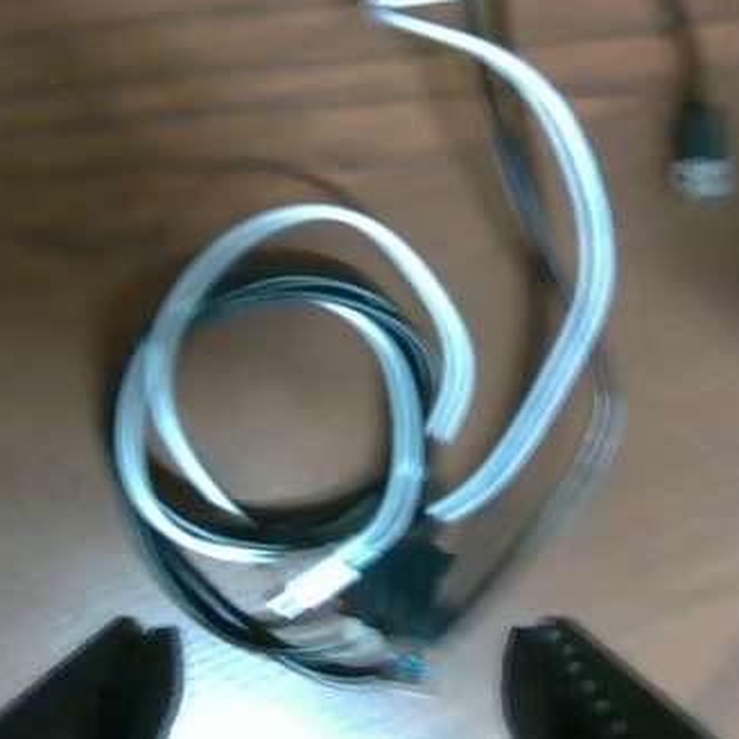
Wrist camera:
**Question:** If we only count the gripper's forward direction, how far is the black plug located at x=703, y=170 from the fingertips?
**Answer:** 210 mm.

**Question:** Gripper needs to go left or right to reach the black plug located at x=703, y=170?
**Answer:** Right.

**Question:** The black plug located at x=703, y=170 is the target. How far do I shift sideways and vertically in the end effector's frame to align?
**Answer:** Right: 133 mm, then up: 30 mm.

